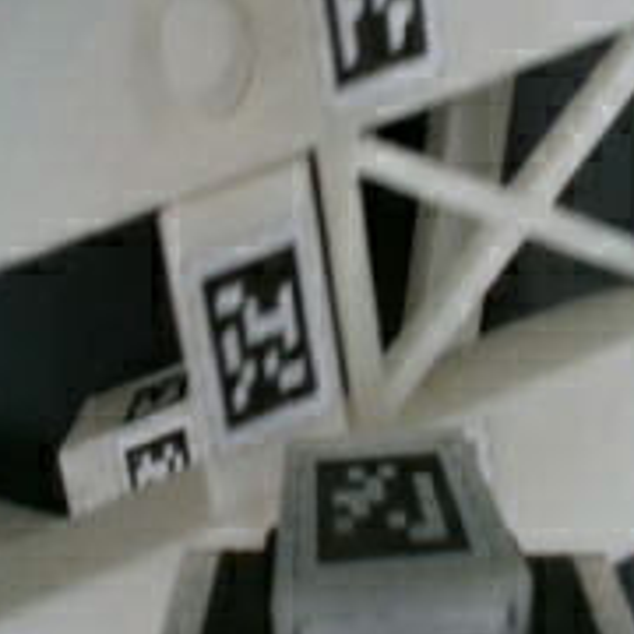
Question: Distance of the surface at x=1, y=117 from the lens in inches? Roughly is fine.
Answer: Around 4 inches.

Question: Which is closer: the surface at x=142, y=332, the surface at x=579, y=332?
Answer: The surface at x=579, y=332.

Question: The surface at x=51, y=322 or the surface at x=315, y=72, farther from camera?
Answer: The surface at x=51, y=322.

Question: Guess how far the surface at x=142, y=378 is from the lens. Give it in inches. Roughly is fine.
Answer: Around 9 inches.

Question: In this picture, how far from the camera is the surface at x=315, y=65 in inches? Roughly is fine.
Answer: Around 4 inches.

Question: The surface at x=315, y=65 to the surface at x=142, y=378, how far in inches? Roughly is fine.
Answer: Around 5 inches.

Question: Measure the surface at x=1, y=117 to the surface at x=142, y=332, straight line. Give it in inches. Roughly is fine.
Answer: Around 4 inches.

